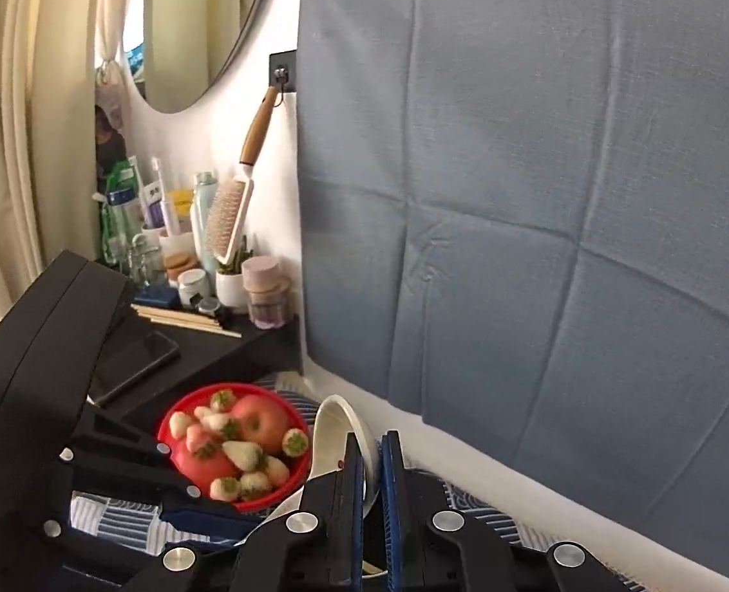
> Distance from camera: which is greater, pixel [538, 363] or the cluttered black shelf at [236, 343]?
cluttered black shelf at [236, 343]
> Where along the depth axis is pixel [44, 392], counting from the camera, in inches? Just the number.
2.3
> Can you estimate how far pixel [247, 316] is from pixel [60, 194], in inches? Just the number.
24.4
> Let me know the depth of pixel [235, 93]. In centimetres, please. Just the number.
55.8
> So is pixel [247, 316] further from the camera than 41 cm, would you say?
Yes
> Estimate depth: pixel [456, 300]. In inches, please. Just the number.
17.1
